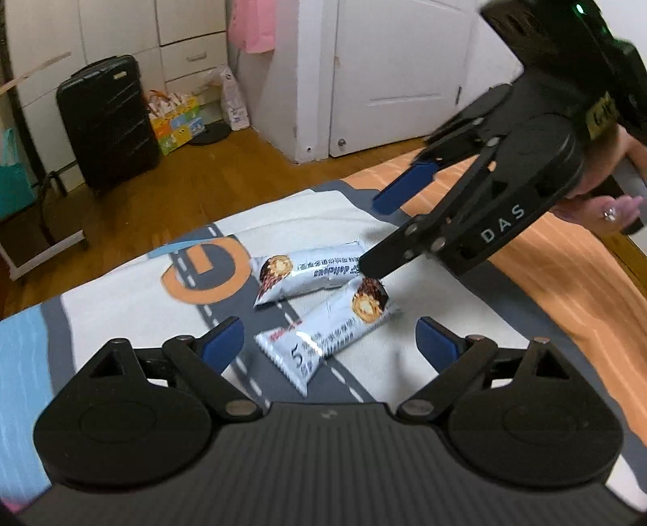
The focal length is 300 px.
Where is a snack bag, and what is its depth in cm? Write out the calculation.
Pixel: (290, 274)
Edge pixels: (305, 250), (311, 291)
Apparent size = √((311 - 305)² + (291 - 250)²) = 41 px
Real size ≈ 3.2 cm
Depth = focal length × real size / apparent size = 300 × 3.2 / 41 = 23.4 cm
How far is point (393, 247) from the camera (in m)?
0.16
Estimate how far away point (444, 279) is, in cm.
23.9
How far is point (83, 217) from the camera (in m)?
0.92
